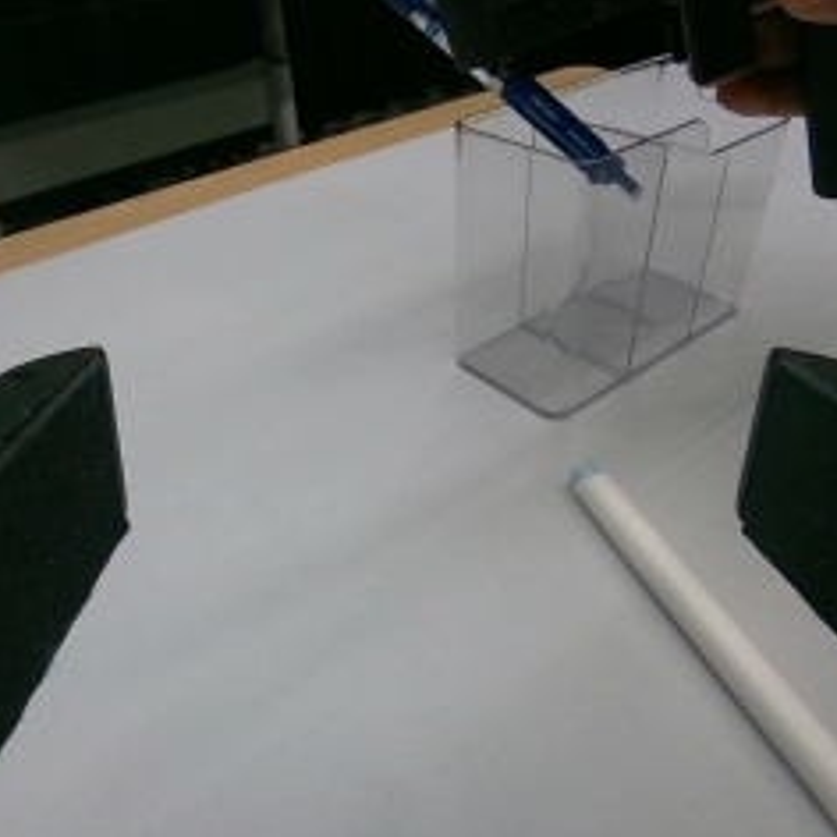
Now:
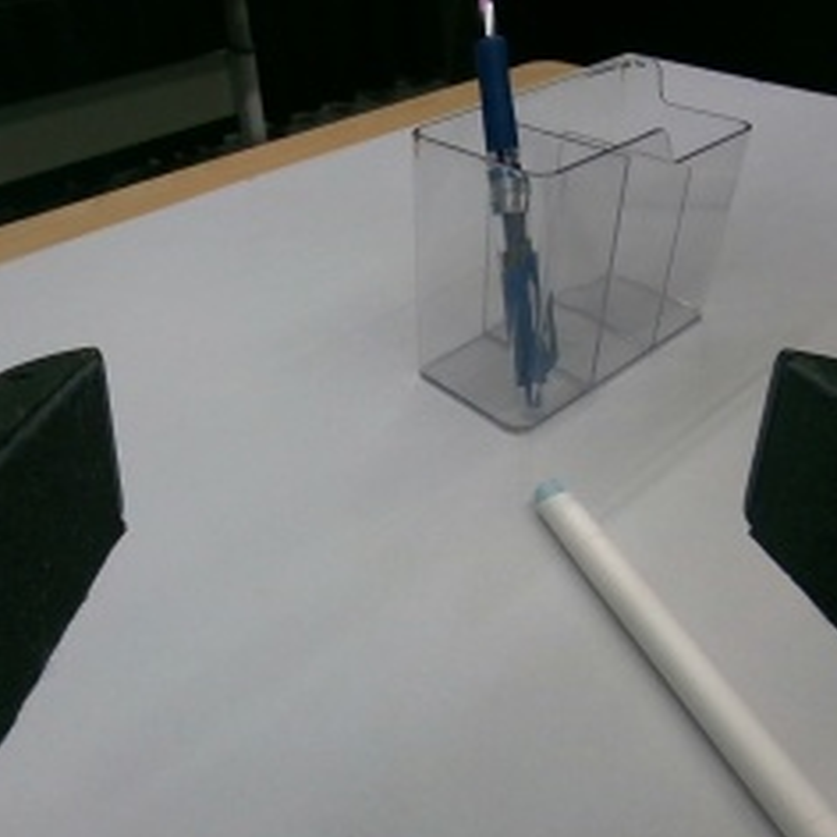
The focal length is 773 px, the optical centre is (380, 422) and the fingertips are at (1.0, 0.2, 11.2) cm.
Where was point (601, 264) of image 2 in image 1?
[636, 259]
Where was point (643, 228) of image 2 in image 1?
[679, 223]
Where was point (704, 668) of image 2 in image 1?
[740, 642]
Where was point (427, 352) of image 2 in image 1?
[465, 343]
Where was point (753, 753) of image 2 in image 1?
[789, 723]
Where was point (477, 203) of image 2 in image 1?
[516, 197]
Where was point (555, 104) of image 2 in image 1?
[592, 99]
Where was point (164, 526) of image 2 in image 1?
[193, 513]
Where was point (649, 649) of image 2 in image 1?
[685, 624]
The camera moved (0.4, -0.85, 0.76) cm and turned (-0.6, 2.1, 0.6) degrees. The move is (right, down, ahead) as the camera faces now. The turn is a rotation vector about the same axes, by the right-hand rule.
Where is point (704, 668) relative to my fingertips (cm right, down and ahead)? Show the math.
Match in image 1: (740, 642)
Lens distortion: small
Without the rotation = (740, 642) rotated by (0.6, -2.1, -0.6) degrees = (707, 626)
Disparity in y = 626 - 668 = -42 px
Pixels from centre = 626 - 422 = 204 px
Depth = (focal length * move down - pixels from centre * move ahead) / disparity = (773 * (-0.85) - 204 * 0.76) / (-42) = (-657.05 - 155.04) / (-42) = -812.09 / (-42) = 19.3 cm
Right of the camera = (x - centre x) * depth / focal length = (704 - 380) * 19.3 / 773 = 8.1 cm
Down from the camera = (y - centre y) * depth / focal length = (668 - 422) * 19.3 / 773 = 6.1 cm
From the fingertips = (right, down, depth) - fingertips = (8.1, 6.1, 19.3) - (1.0, 0.2, 11.2) = (7.1, 5.9, 8.1) cm
If I closed now, would that point be between the fingertips? no
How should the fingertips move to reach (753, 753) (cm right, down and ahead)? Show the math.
Match in image 1: (789, 723)
Lens distortion: small
Without the rotation = (789, 723) rotated by (0.6, -2.1, -0.6) degrees = (755, 704)
Disparity in y = 704 - 753 = -49 px
Pixels from centre = 704 - 422 = 282 px
Depth = (focal length * move down - pixels from centre * move ahead) / disparity = (773 * (-0.85) - 282 * 0.76) / (-49) = (-657.05 - 214.32) / (-49) = -871.37 / (-49) = 17.8 cm
Right of the camera = (x - centre x) * depth / focal length = (753 - 380) * 17.8 / 773 = 8.6 cm
Down from the camera = (y - centre y) * depth / focal length = (753 - 422) * 17.8 / 773 = 7.6 cm
From the fingertips = (right, down, depth) - fingertips = (8.6, 7.6, 17.8) - (1.0, 0.2, 11.2) = (7.6, 7.4, 6.6) cm
If I closed now, would that point be between the fingertips? no
